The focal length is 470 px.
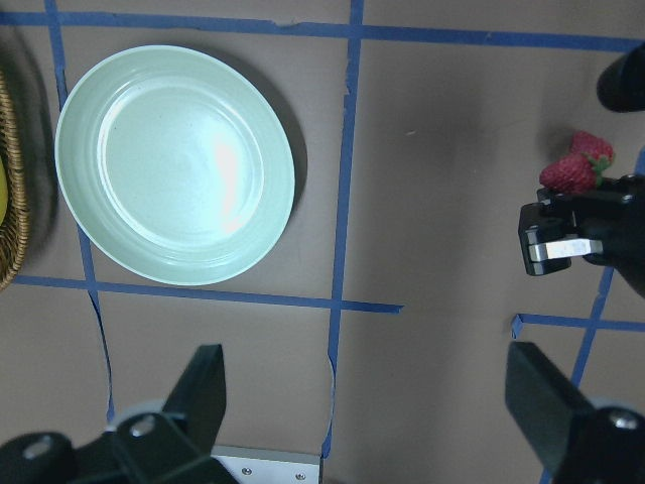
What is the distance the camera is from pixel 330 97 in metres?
0.373

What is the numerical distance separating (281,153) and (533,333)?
284mm

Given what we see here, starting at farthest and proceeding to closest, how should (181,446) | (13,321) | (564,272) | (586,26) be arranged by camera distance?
1. (13,321)
2. (564,272)
3. (586,26)
4. (181,446)

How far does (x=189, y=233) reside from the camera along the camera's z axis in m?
0.417

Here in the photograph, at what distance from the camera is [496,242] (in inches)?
16.09

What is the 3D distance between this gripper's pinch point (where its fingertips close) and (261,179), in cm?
25.9

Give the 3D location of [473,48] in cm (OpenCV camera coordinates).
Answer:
(10.7, -14.4, 35.4)

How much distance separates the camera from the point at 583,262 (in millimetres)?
410

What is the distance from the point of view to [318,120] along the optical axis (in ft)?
1.249

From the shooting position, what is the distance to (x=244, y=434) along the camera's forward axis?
0.510 meters

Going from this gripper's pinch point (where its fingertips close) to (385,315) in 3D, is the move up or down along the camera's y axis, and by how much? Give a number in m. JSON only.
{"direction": "down", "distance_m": 0.031}

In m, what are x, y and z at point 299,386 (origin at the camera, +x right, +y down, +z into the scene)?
(-0.031, 0.149, 0.481)

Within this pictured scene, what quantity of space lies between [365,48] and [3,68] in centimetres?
29.5

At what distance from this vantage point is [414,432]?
1.617ft

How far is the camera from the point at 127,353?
48.0 cm

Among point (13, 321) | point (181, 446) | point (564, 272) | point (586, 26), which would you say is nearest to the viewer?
point (181, 446)

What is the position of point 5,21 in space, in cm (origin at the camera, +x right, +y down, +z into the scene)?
(-25.6, -17.3, 36.9)

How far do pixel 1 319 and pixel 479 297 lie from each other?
1.548 ft

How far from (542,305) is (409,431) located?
190 millimetres

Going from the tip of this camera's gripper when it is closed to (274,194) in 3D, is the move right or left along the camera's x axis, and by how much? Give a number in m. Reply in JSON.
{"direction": "left", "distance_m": 0.058}

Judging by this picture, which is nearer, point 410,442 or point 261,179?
point 261,179

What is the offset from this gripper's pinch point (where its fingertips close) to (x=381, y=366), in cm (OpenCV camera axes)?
(3.9, 8.6, 30.6)

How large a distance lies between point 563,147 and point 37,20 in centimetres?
42.7

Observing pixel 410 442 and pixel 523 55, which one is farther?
pixel 410 442

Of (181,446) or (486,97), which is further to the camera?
(486,97)

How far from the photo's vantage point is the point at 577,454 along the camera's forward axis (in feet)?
0.282

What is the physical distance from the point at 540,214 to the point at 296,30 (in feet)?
0.727
